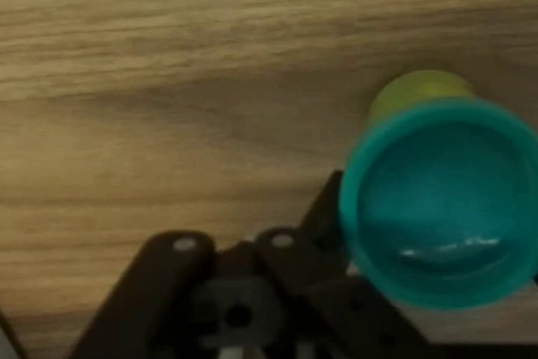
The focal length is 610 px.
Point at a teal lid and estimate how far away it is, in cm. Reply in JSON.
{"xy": [452, 186], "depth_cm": 14.3}
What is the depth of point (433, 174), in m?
0.143
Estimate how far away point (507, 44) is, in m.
0.183
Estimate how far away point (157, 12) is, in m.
0.185
